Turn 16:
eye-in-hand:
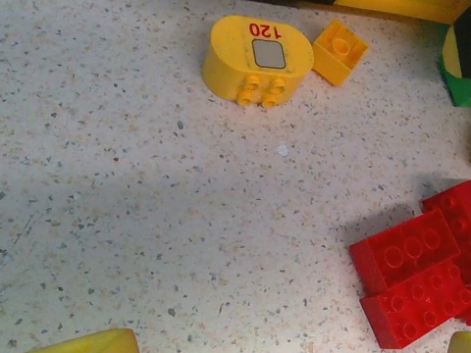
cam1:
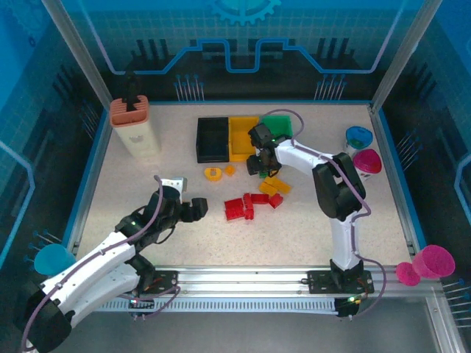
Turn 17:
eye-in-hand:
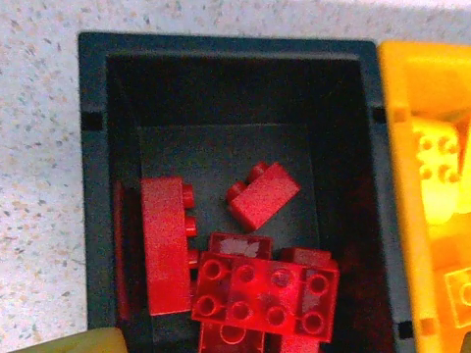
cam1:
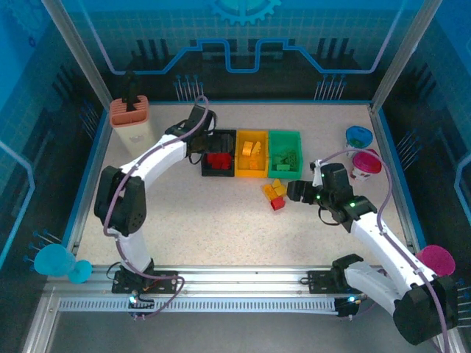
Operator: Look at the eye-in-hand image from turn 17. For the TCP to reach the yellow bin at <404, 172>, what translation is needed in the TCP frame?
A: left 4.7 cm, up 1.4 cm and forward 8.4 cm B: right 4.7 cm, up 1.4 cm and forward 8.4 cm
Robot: B
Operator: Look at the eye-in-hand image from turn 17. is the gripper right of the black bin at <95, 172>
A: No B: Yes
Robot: B
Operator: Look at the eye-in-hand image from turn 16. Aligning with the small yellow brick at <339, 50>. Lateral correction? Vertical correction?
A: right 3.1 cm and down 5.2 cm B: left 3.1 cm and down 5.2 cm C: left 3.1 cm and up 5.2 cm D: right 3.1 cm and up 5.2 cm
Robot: D
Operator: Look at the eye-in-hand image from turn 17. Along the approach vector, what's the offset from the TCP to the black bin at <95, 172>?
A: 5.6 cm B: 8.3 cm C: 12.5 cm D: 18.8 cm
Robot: A
